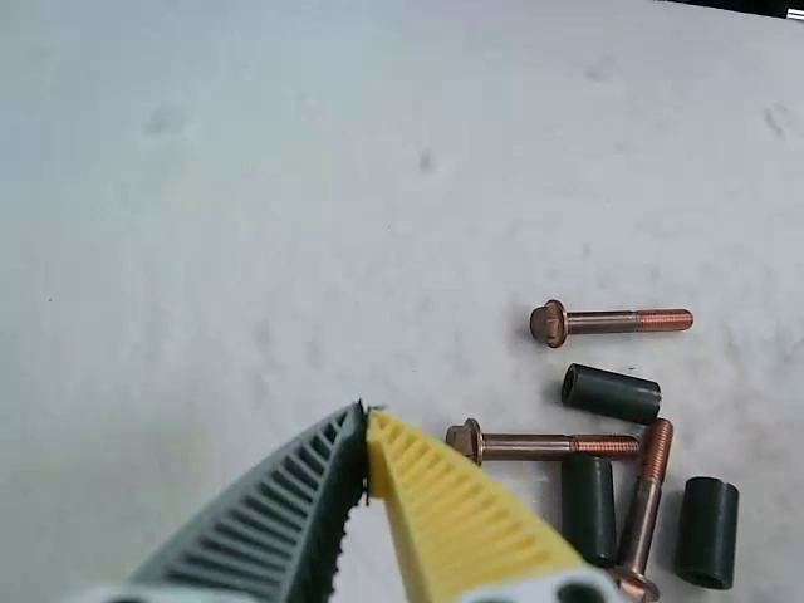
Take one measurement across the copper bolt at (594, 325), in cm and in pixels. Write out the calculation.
Real size ≈ 6.0 cm
Opposite edges: (530, 321), (660, 331)
Apparent size = sqrt((660 - 530)^2 + (331 - 321)^2) = 130 px
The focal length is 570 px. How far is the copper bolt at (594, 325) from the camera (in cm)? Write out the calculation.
Distance from the camera = focal length * real size / apparent size = 570 * 6.0 / 130 = 26.3 cm
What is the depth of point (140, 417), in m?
0.23
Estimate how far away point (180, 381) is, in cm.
24.3
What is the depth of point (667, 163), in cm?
33.1
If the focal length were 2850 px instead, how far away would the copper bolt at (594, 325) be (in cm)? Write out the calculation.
Distance from the camera = focal length * real size / apparent size = 2850 * 6.0 / 130 = 131.5 cm
